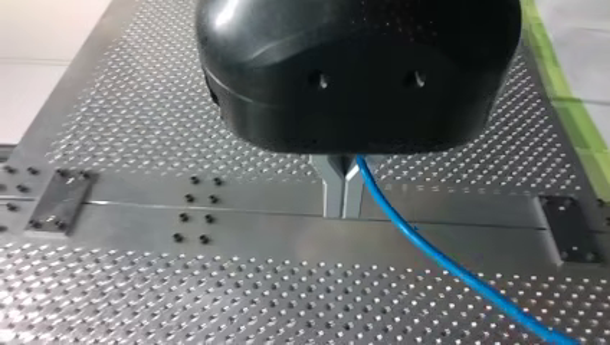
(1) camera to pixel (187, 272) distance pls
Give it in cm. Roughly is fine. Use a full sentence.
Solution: In this image, the depth of pixel (187, 272) is roughly 49 cm.
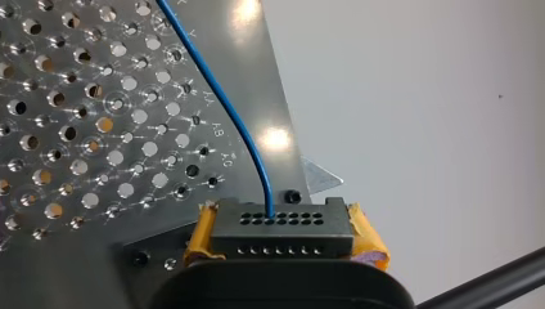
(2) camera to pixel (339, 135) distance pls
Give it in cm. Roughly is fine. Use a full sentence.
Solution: In this image, the depth of pixel (339, 135) is roughly 30 cm.
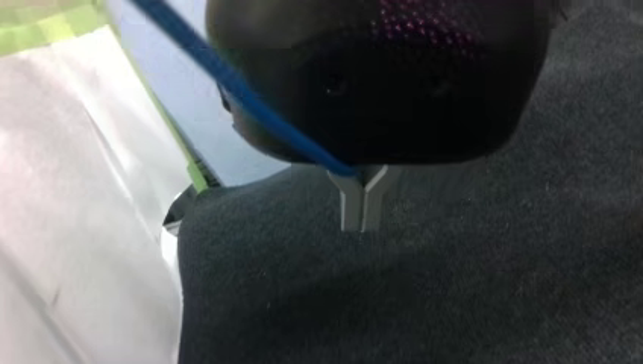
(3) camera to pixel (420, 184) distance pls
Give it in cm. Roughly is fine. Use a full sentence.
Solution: In this image, the depth of pixel (420, 184) is roughly 63 cm.
